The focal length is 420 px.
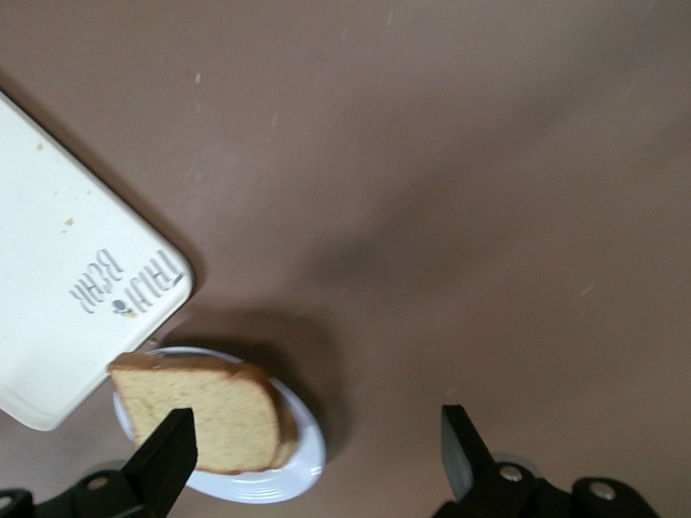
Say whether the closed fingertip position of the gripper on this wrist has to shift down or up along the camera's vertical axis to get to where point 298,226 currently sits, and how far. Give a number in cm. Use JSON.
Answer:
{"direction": "up", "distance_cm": 8.7}

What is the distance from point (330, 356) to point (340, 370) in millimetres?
18

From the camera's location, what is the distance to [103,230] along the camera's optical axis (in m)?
0.363

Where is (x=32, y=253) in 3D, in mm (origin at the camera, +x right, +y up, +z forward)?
(-300, 7, 394)

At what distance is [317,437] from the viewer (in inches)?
15.33

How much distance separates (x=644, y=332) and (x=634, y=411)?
81mm

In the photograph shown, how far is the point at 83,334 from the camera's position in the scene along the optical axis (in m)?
0.436

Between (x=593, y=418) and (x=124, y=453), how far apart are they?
0.539 metres

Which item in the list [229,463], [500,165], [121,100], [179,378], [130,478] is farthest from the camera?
[229,463]

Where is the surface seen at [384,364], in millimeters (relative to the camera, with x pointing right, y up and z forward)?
(33, -92, 373)

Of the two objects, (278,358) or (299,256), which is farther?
(278,358)

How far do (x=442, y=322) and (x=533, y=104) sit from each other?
0.173 m

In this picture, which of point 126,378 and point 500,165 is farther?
point 126,378

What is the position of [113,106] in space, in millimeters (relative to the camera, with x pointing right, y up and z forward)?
(-175, 115, 309)

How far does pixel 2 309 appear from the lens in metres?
0.441

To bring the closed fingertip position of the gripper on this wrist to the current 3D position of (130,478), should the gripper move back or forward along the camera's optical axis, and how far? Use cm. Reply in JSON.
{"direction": "back", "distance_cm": 5.3}

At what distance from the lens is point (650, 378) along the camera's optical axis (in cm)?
32.5

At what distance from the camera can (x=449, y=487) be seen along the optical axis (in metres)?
0.434

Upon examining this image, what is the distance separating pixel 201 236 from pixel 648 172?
324 millimetres

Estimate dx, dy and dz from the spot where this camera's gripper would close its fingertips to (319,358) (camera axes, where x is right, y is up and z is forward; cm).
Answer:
(-1.6, -3.1, 22.3)

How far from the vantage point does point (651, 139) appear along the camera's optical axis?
24.8 cm

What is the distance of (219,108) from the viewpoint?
293mm

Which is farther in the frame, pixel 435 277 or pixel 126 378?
pixel 126 378

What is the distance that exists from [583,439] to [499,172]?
26.0cm

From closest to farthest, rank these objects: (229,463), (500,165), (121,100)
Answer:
1. (500,165)
2. (121,100)
3. (229,463)

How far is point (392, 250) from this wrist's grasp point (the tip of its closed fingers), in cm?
17.5

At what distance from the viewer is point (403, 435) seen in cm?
41.1
